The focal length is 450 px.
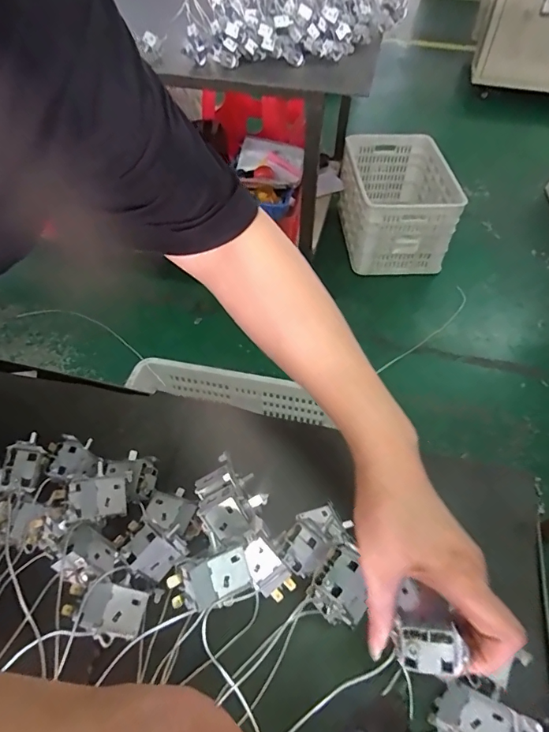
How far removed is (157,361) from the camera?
1.083m

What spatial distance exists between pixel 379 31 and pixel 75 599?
135.4 cm

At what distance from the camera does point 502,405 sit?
4.414 ft

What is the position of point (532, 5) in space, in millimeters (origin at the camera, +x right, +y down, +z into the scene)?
(1210, -1691, 2092)

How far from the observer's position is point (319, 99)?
3.554 feet

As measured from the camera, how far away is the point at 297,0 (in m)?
1.114

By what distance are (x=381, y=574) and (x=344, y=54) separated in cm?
122.8

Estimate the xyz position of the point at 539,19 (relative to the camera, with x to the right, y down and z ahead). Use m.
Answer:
(1.268, -1.656, 2.132)

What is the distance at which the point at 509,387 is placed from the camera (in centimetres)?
139.1

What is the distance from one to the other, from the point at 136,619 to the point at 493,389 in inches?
51.80

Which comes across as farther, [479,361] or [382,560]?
[479,361]

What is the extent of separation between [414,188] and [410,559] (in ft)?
6.602

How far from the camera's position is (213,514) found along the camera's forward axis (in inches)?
13.81

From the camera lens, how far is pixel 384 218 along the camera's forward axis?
147.0cm

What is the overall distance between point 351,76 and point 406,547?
3.693 ft

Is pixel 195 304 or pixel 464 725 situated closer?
pixel 464 725

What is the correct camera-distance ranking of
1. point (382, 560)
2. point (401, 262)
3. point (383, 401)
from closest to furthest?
point (382, 560) < point (383, 401) < point (401, 262)

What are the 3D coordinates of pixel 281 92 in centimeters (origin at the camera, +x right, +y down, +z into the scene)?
(1.9, -68.2, 111.5)

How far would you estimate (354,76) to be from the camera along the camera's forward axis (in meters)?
1.058

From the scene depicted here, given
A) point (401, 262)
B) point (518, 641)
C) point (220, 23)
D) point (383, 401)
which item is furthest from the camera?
point (401, 262)

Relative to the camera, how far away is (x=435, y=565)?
0.868 feet

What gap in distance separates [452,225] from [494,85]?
1.375 meters

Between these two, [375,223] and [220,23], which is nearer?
[220,23]
